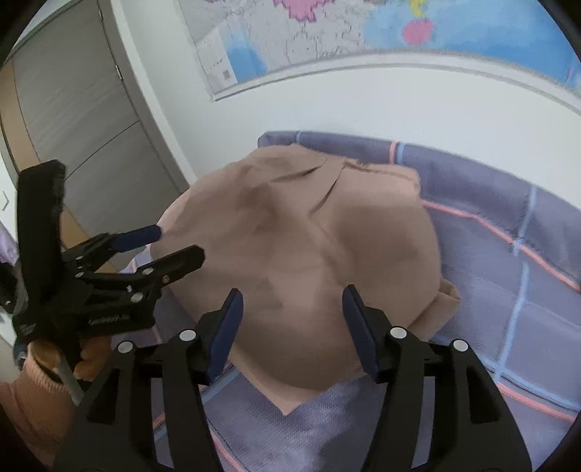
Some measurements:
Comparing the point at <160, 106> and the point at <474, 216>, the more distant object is the point at <160, 106>.
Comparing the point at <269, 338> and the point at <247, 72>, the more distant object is the point at <247, 72>.
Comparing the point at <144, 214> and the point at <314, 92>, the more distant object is the point at <144, 214>.
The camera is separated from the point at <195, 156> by 34 inches.
